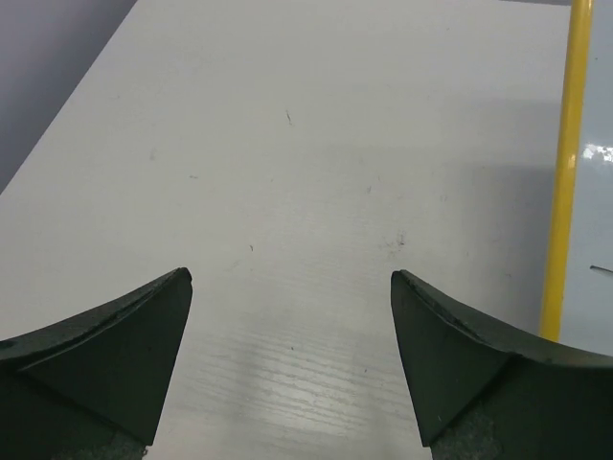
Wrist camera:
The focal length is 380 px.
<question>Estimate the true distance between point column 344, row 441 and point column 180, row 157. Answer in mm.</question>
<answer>223mm</answer>
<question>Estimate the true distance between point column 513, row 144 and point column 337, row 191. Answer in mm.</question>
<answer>138mm</answer>
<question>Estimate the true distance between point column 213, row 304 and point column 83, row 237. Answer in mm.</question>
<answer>108mm</answer>
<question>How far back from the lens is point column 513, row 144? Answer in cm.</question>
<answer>27.7cm</answer>
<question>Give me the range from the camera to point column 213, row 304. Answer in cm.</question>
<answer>23.0cm</answer>
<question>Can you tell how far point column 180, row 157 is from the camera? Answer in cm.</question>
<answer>28.8cm</answer>
